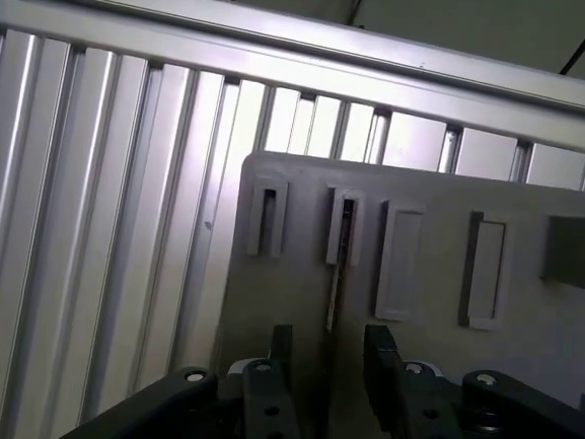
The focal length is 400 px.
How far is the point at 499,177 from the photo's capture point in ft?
0.683

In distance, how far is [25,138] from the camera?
0.201 m

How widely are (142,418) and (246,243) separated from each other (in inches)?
4.42

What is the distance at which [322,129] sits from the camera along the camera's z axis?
206mm

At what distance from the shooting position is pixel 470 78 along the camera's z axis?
206 millimetres

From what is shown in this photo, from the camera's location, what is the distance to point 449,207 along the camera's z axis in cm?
19.9

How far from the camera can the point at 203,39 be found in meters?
0.207

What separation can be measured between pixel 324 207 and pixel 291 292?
4.5 centimetres

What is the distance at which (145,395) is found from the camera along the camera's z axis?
0.096m

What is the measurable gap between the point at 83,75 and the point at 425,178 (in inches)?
7.04

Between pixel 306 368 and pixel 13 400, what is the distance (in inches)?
6.00

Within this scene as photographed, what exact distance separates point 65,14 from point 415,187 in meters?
0.194

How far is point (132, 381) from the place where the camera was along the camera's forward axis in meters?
0.208

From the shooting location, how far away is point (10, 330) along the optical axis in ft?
0.672

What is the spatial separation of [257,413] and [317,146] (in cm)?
14.4

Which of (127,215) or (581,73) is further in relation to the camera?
(581,73)

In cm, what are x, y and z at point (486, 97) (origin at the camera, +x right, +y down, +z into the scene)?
(10.3, -6.5, 21.1)

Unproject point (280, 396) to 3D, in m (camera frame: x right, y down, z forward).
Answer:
(-0.003, 0.042, 0.094)

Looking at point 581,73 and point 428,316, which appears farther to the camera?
point 581,73

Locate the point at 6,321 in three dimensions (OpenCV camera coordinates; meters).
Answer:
(-0.146, 0.052, 0.204)

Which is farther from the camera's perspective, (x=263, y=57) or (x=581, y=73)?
(x=581, y=73)
